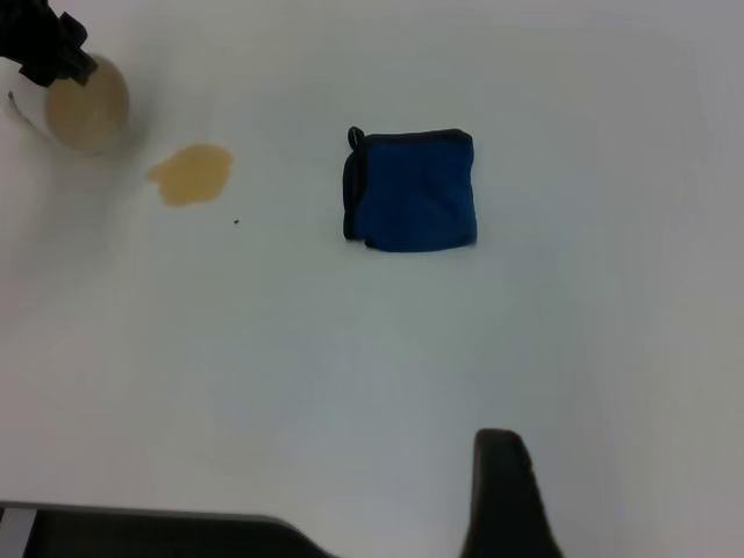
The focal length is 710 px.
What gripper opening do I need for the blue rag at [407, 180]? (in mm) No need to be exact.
108
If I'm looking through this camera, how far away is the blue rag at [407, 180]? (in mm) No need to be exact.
597
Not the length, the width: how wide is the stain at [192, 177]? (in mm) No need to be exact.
73
